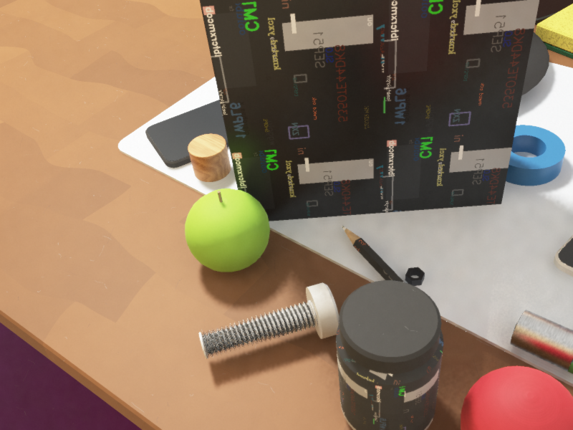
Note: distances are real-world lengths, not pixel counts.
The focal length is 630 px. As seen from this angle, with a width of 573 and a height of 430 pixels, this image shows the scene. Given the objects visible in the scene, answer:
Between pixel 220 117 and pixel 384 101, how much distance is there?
238 millimetres

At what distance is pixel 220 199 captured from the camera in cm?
47.8

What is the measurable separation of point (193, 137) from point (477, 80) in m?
0.295

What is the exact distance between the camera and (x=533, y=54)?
0.671 metres

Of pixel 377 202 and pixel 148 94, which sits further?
pixel 148 94

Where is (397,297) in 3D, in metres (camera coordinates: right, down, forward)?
(0.063, 0.047, 0.357)

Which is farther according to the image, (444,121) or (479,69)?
(444,121)

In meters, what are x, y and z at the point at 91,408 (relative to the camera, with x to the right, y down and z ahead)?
(-0.414, 0.410, 1.335)

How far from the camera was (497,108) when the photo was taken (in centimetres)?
46.6

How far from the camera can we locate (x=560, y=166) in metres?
0.545

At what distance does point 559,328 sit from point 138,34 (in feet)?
2.115

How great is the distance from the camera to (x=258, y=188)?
1.703ft

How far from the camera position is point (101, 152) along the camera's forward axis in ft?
2.129

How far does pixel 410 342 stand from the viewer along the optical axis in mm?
335

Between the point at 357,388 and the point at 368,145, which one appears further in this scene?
the point at 368,145

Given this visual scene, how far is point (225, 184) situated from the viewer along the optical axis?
1.928 ft

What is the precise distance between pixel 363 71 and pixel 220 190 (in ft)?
0.470
